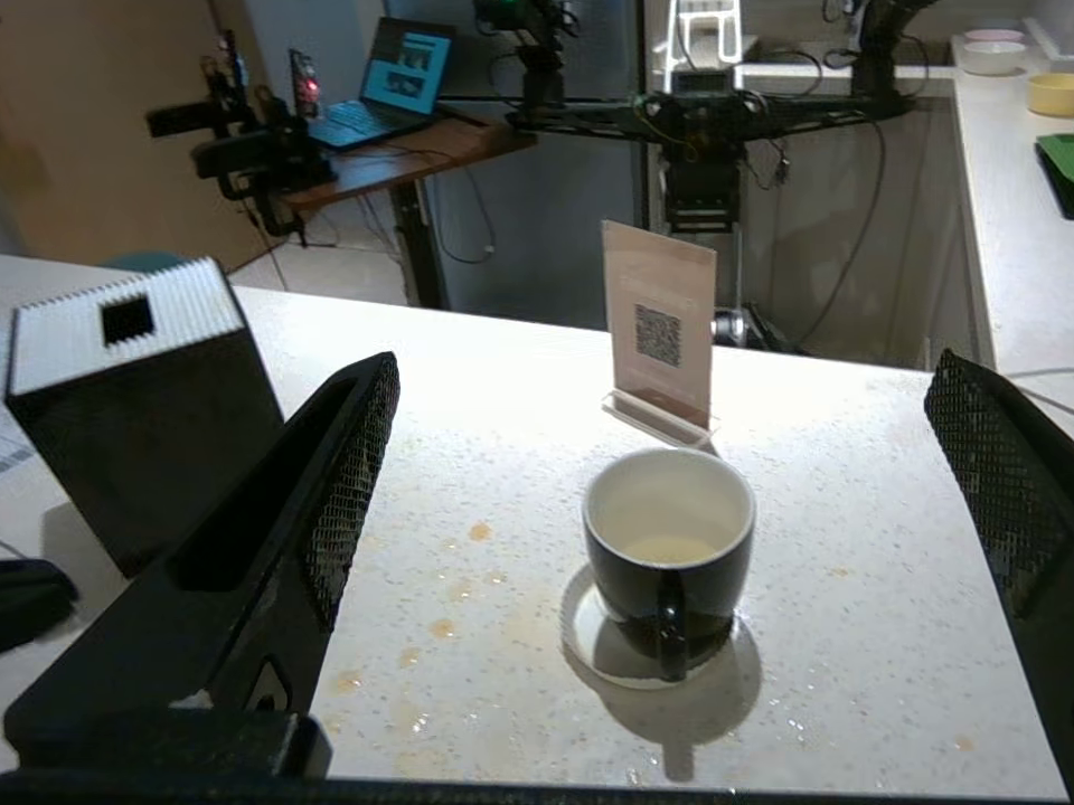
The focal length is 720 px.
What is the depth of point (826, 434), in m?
0.56
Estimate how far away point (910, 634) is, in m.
0.41
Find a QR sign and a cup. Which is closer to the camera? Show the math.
QR sign: pixel (658, 325), depth ≈ 54.7 cm
Cup: pixel (668, 507), depth ≈ 40.3 cm
Depths: 40.3 < 54.7
Closer: cup
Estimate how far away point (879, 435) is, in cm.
55.6
